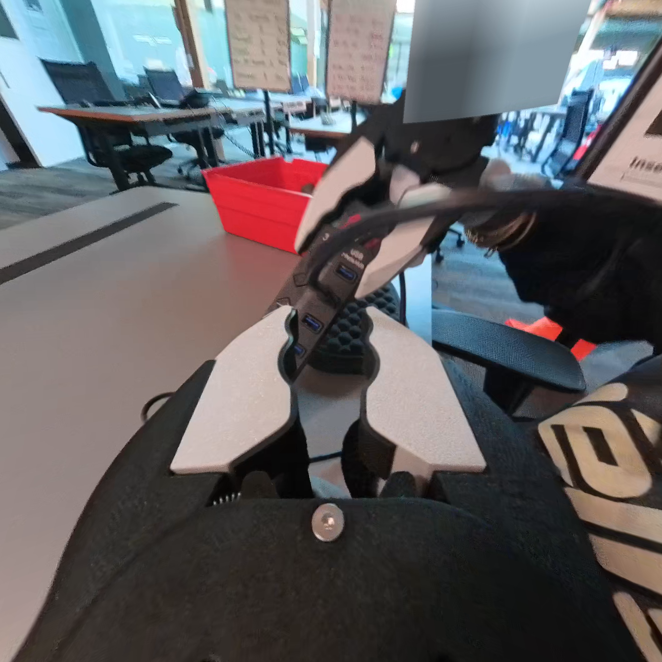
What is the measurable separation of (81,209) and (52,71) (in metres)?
2.608

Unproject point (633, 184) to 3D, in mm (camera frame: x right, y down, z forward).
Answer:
(410, -199, 377)

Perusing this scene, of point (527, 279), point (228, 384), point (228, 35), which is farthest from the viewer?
point (228, 35)

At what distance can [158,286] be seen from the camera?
1.259ft

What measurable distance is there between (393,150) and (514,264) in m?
0.181

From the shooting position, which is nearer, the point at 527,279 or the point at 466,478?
the point at 466,478

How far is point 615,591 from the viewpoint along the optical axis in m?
0.144

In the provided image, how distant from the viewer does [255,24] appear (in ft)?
3.548

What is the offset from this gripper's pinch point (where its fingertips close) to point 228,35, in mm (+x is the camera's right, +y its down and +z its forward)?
(-406, -1158, 955)

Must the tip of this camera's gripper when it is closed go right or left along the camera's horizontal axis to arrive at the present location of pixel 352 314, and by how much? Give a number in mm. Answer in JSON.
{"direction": "right", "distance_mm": 25}

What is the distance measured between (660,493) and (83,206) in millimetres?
924

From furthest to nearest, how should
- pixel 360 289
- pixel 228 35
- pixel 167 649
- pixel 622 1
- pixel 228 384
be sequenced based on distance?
pixel 622 1, pixel 228 35, pixel 360 289, pixel 228 384, pixel 167 649

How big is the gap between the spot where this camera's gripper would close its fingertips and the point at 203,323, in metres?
0.239

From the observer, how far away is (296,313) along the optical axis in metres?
0.120

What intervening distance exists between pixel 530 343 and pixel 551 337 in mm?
968

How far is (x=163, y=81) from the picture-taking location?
307.3 cm

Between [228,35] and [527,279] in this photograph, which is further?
[228,35]

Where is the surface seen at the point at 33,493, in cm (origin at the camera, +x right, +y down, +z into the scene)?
(-20.0, 11.0, 18.7)

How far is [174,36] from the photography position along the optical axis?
4.274 metres

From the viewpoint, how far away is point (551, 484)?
0.058 metres

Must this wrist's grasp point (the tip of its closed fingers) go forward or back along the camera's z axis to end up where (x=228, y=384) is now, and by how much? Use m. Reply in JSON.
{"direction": "back", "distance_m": 0.060}

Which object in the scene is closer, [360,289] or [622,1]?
[360,289]

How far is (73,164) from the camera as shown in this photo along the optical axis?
374.3 centimetres

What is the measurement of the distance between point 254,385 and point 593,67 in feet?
19.859

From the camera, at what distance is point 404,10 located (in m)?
4.472

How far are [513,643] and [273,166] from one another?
0.689m

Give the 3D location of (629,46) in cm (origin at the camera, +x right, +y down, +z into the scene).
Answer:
(437.8, -417.6, 407.0)
